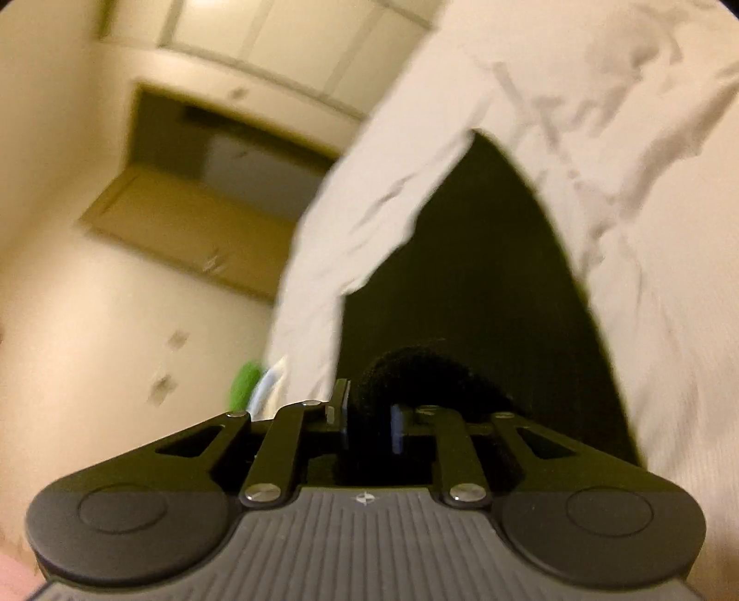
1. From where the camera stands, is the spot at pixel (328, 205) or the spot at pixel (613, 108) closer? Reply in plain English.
the spot at pixel (613, 108)
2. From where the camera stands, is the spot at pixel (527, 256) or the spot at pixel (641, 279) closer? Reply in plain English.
the spot at pixel (641, 279)
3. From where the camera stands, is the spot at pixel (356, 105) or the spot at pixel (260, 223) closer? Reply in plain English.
the spot at pixel (356, 105)
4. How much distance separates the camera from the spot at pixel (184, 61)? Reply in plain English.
Looks like 1480 mm.
